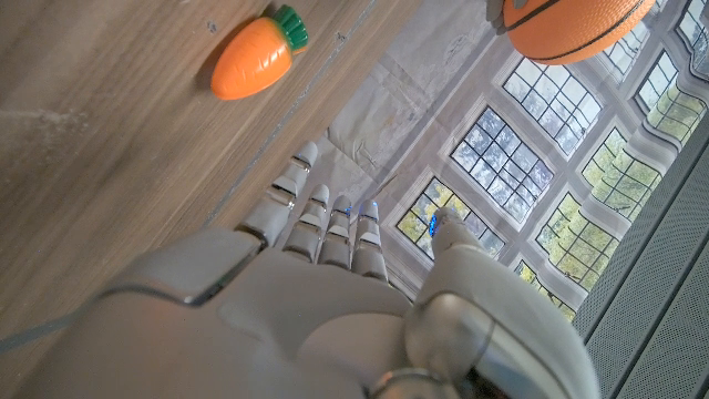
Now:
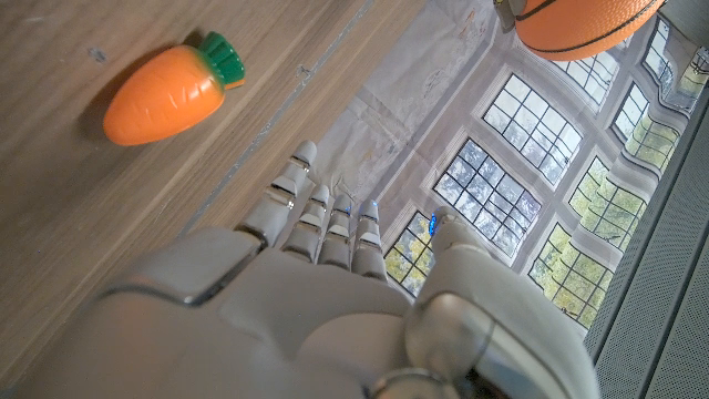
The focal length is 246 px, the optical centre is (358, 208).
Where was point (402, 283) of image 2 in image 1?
[417, 243]
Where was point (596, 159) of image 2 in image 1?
[614, 129]
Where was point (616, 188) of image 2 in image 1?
[632, 160]
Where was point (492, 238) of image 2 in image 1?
[504, 205]
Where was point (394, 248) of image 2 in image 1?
[411, 211]
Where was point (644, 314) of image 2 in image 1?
[647, 286]
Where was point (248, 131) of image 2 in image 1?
[292, 94]
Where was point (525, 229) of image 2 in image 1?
[536, 197]
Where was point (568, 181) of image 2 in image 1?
[583, 151]
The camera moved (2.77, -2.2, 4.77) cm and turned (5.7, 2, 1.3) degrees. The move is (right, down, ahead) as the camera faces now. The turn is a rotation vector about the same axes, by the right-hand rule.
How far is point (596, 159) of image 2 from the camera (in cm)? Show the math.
In image 1: (614, 129)
Lens distortion: small
Corrected for the turn = (614, 129) rotated by (-5.7, -2, -1.3) degrees = (589, 152)
Shift in x = 589 - 596 = -7 px, too small to triangulate
Depth by eye ≈ 70.7 cm
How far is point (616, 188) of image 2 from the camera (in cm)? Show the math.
In image 1: (632, 160)
Lens distortion: small
Corrected for the turn = (632, 160) rotated by (-5.7, -2, -1.3) degrees = (609, 181)
Shift in x = 609 - 616 = -7 px, too small to triangulate
Depth by eye ≈ 72.7 cm
